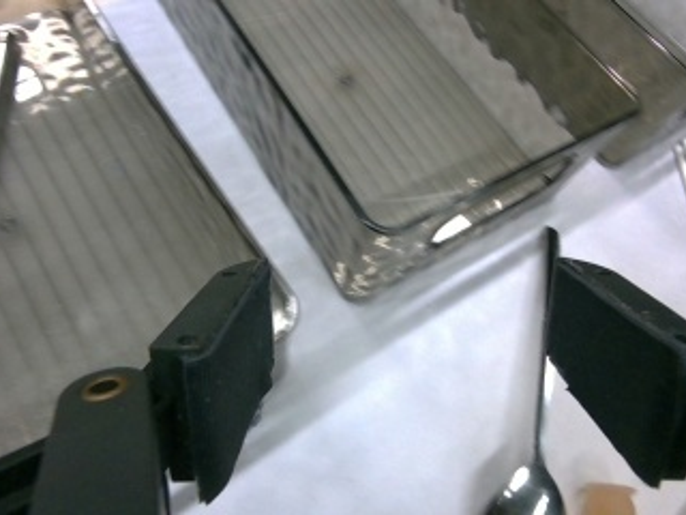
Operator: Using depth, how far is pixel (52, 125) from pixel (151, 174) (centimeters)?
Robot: 6.0 cm
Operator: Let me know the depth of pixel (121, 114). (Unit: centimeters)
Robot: 26.2 cm
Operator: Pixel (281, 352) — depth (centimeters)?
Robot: 21.7 cm
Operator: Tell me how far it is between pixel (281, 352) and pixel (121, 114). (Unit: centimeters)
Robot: 16.0 cm
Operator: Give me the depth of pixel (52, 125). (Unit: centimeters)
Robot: 25.3 cm
